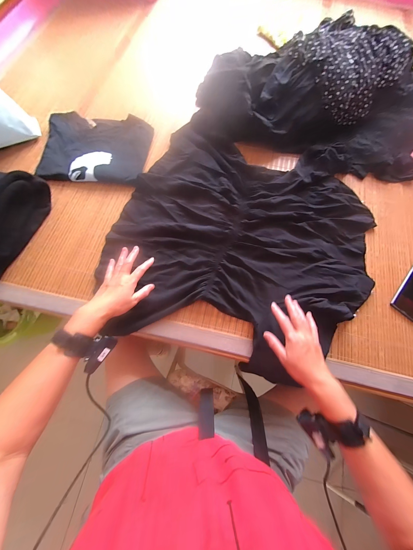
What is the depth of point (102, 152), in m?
0.562
